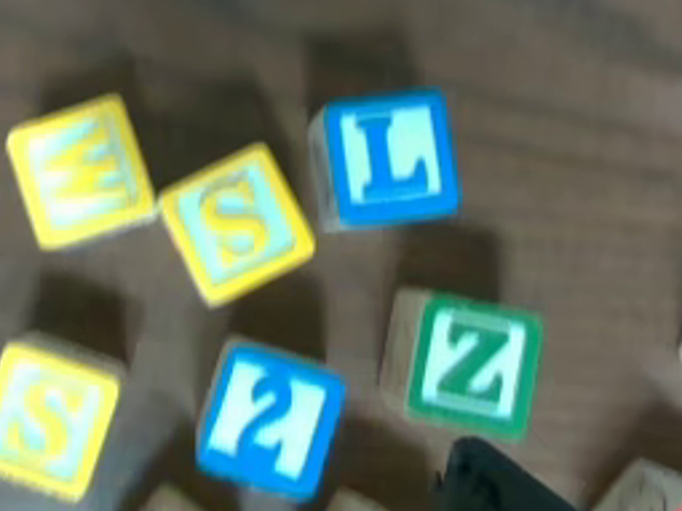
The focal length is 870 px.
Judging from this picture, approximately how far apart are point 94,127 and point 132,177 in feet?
0.05

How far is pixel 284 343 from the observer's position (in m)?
0.24

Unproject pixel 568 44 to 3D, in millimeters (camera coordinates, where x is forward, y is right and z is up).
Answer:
(261, 63, 61)

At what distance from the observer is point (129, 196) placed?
208 millimetres

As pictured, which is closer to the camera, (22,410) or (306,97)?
(22,410)

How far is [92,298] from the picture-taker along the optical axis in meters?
0.23

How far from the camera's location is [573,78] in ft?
0.85

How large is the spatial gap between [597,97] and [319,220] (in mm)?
87

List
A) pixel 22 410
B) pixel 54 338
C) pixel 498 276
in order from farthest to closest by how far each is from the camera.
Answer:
pixel 498 276 > pixel 54 338 > pixel 22 410

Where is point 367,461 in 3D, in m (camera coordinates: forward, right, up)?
(0.249, 0.006, -0.056)

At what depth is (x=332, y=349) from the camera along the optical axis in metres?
0.25

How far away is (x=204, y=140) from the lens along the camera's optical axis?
0.792 feet

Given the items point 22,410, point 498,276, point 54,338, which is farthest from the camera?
point 498,276

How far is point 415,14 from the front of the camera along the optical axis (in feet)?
0.83

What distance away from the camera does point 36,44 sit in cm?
23.3

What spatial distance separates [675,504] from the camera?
0.769 feet

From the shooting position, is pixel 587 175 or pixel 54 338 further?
pixel 587 175

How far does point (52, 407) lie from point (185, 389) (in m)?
0.04

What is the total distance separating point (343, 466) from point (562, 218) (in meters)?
0.09

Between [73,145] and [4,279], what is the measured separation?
5.1cm

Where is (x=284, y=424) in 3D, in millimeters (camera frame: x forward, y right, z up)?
(215, -14, -40)

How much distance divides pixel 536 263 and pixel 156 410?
113 millimetres

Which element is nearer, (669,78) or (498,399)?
(498,399)
